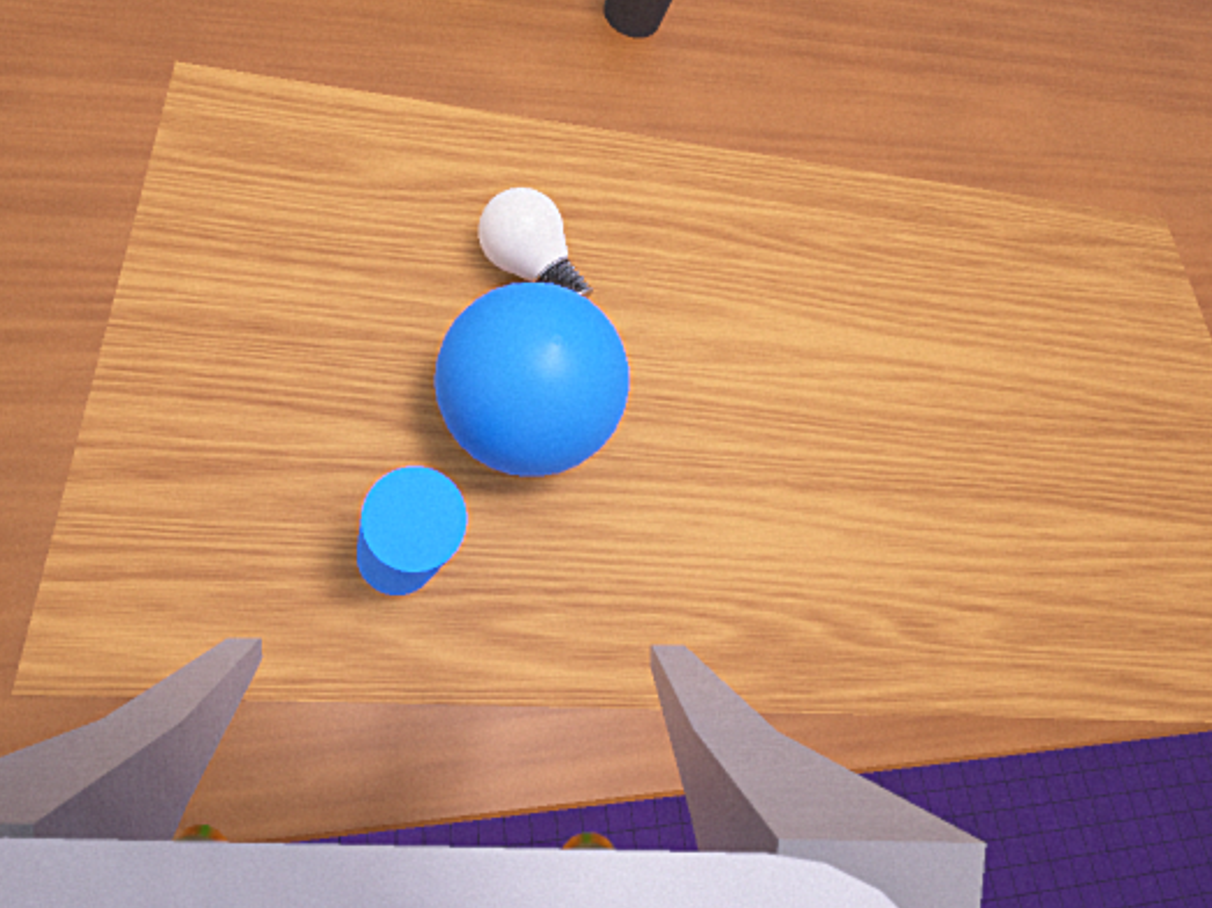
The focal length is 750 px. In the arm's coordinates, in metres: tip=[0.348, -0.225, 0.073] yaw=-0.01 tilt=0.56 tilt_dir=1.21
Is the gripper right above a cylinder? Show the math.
Cylinder: at (409, 529)
Going straight down, the gripper lands at: (402, 664)
Error right in the image ≈ -0.005 m
Error up in the image ≈ 0.033 m
Image right, in the arm's axes = (cos(yaw), sin(yaw)) = (cos(-0.01), sin(-0.01)) = (1.000, -0.010)
Image up, in the arm's axes = (-sin(yaw), cos(yaw)) = (0.010, 1.000)
Move = error right × image right + error up × image up = -0.005 × (1.000, -0.010) + 0.033 × (0.010, 1.000) = (-0.005, 0.033) m
Target = tip + move = (0.348, -0.225) + (-0.005, 0.033) = (0.343, -0.192) m
Distance to move = √((-0.005)² + 0.033²) = 0.033 m
Lined up (within 0.02 m)? 0.033 ≥ 0.02, so no
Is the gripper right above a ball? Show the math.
Ball: at (531, 378)
Going straight down, the gripper lands at: (402, 664)
Error right in the image ≈ 0.028 m
Error up in the image ≈ 0.079 m
Image right, in the arm's axes = (cos(yaw), sin(yaw)) = (cos(-0.01), sin(-0.01)) = (1.000, -0.010)
Image up, in the arm's axes = (-sin(yaw), cos(yaw)) = (0.010, 1.000)
Move = error right × image right + error up × image up = 0.028 × (1.000, -0.010) + 0.079 × (0.010, 1.000) = (0.029, 0.079) m
Target = tip + move = (0.348, -0.225) + (0.029, 0.079) = (0.377, -0.146) m
Distance to move = √(0.029² + 0.079²) = 0.084 m
Lined up (within 0.02 m)? 0.084 ≥ 0.02, so no
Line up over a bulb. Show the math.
Bulb: at (529, 239)
Going straight down, the gripper lands at: (402, 664)
Error right in the image ≈ 0.036 m
Error up in the image ≈ 0.150 m
Image right, in the arm's axes = (cos(yaw), sin(yaw)) = (cos(-0.01), sin(-0.01)) = (1.000, -0.010)
Image up, in the arm's axes = (-sin(yaw), cos(yaw)) = (0.010, 1.000)
Move = error right × image right + error up × image up = 0.036 × (1.000, -0.010) + 0.150 × (0.010, 1.000) = (0.037, 0.150) m
Target = tip + move = (0.348, -0.225) + (0.037, 0.150) = (0.385, -0.075) m
Distance to move = √(0.037² + 0.150²) = 0.154 m
Lined up before the move (within 0.02 m)? 0.154 ≥ 0.02, so no
